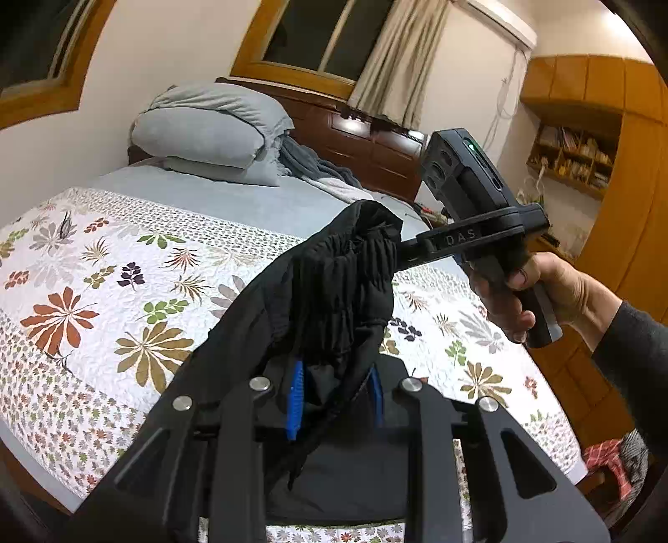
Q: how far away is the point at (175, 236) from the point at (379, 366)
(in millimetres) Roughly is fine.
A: 687 mm
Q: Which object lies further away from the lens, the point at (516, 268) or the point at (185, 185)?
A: The point at (185, 185)
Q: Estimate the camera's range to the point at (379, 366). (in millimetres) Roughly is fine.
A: 96 mm
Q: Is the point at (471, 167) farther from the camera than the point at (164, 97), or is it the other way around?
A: The point at (164, 97)
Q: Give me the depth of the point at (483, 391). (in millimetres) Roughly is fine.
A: 414 mm
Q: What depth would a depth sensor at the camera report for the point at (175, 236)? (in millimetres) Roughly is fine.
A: 595 mm
